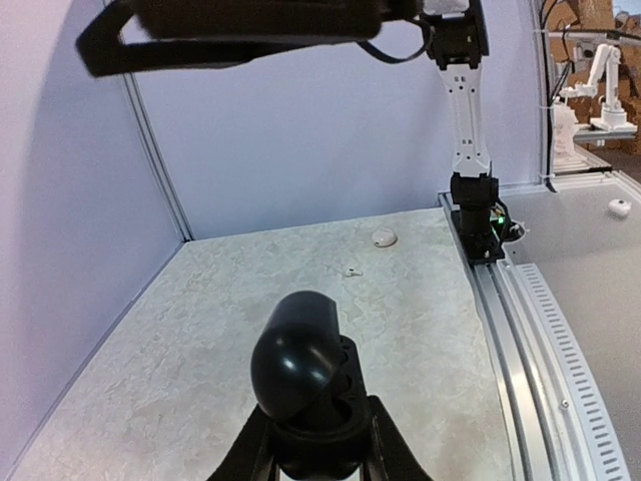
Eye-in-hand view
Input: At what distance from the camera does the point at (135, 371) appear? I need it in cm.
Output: Roughly 50.5 centimetres.
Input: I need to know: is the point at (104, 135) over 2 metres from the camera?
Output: Nope.
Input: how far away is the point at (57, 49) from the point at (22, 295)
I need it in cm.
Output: Around 54.0 centimetres, point to point.
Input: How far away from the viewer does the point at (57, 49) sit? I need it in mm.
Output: I'd estimate 537 millimetres.
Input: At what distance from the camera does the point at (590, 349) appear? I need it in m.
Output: That's 0.331 metres.
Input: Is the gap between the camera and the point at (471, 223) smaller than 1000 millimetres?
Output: Yep.
